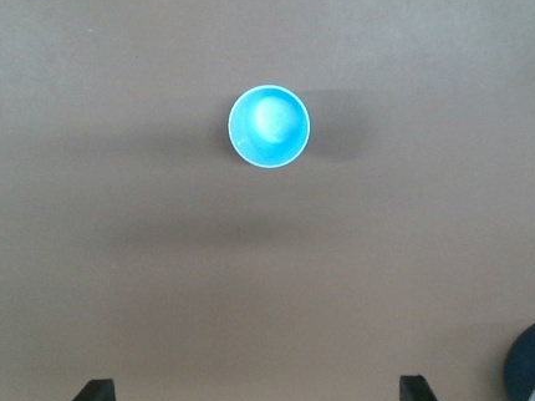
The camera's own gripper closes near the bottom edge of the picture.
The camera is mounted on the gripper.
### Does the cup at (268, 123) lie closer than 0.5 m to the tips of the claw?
yep

